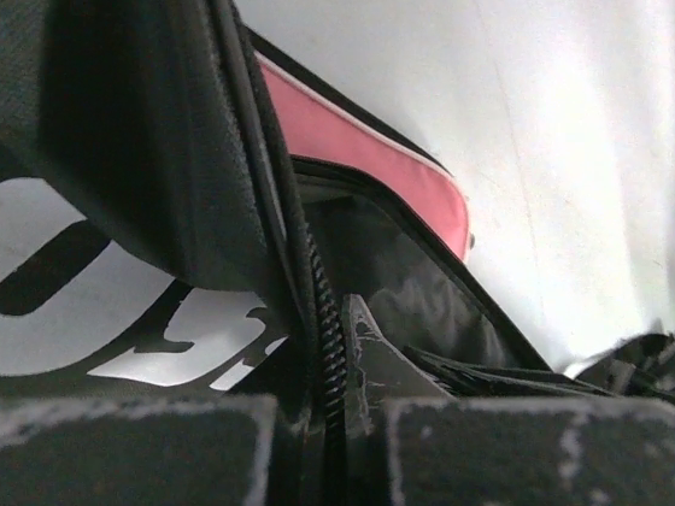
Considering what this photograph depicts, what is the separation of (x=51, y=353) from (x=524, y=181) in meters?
0.289

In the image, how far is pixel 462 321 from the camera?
0.317 meters

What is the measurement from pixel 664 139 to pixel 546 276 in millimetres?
168

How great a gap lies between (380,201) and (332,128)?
0.156 feet

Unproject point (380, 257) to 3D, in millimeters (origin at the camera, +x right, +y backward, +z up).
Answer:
(23, -280, -2)

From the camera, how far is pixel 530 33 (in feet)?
1.056

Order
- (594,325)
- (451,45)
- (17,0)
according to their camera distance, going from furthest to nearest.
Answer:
(594,325)
(451,45)
(17,0)

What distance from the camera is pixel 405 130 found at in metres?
0.288

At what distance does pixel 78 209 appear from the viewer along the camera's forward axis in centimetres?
21.1

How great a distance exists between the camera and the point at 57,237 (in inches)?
8.37

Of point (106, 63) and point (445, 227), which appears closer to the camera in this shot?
point (106, 63)

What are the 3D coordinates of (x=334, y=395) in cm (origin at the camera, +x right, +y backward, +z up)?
(0.0, -7.9, -2.2)

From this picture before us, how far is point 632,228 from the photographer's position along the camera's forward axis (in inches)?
16.21

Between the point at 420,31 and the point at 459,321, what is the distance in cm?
16.9

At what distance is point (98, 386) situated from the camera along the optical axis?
23.3 cm

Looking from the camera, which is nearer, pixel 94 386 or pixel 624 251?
pixel 94 386

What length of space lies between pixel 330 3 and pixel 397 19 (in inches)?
1.60

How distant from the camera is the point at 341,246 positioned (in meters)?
0.267

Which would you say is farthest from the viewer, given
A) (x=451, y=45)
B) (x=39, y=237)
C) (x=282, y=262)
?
(x=451, y=45)

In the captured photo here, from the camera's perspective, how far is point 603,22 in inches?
13.96

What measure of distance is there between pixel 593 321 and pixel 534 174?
0.466 ft

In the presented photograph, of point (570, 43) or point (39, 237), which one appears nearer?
point (39, 237)

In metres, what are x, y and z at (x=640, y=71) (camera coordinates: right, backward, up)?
(0.231, -0.384, 0.138)
